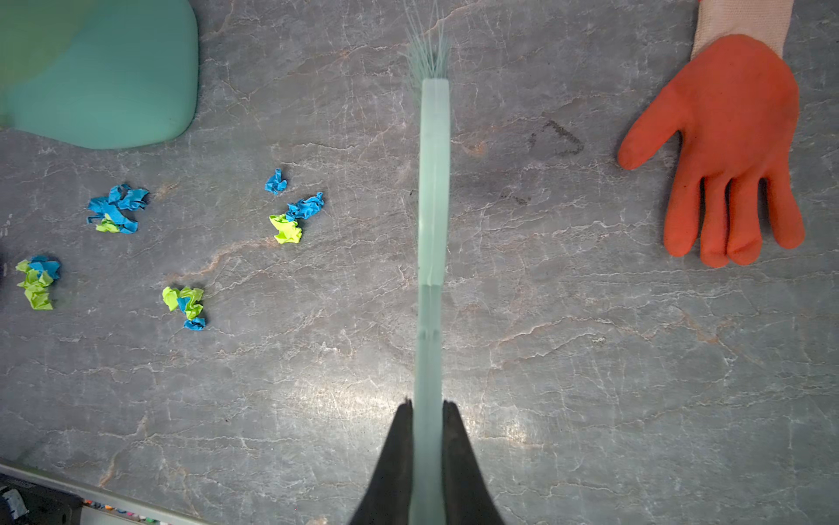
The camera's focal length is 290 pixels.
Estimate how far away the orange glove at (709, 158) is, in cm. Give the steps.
Real span ≈ 17.2 cm
Edges: (704, 49), (714, 266)
Apparent span = √((714 - 704)² + (266 - 49)²) = 217 px
Depth = focal length × real span / apparent span = 290 × 17.2 / 217 = 23.0 cm
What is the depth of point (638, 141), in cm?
25.5
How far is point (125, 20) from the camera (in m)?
0.27
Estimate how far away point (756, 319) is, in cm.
24.6
